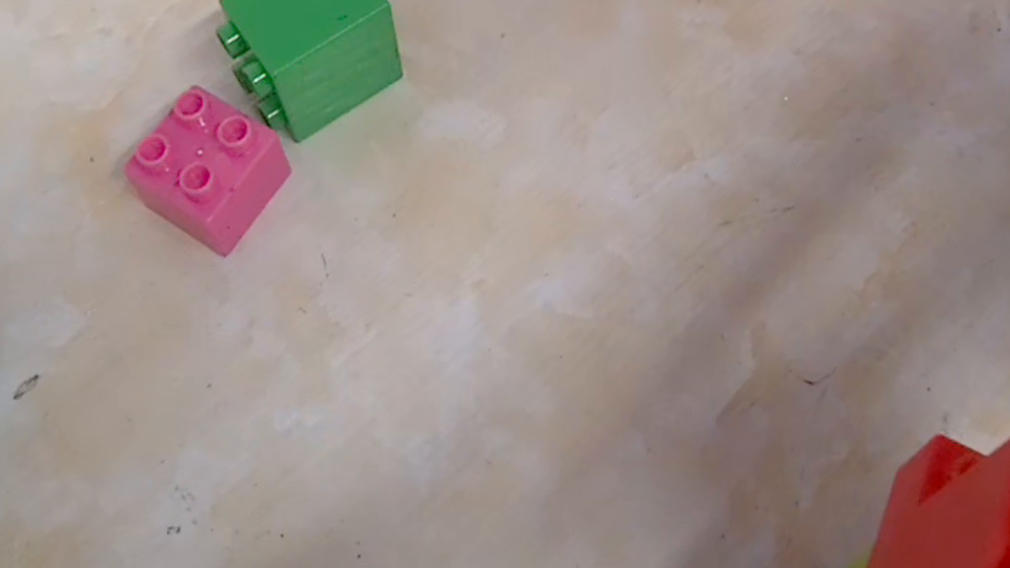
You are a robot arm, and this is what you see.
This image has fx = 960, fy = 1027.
the pink brick at 211,166 depth value: 10 inches
